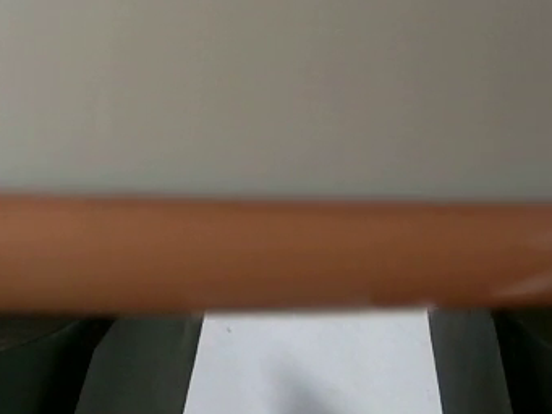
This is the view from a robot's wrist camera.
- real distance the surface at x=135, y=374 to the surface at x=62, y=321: 21 millimeters.
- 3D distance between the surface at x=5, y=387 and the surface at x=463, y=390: 73 millimeters.
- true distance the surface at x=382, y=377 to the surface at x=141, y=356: 274 millimeters.
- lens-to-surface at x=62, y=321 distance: 84 millimeters.
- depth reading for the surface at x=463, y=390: 107 millimeters.
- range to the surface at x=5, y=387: 64 millimeters.
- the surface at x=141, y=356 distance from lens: 104 millimeters.
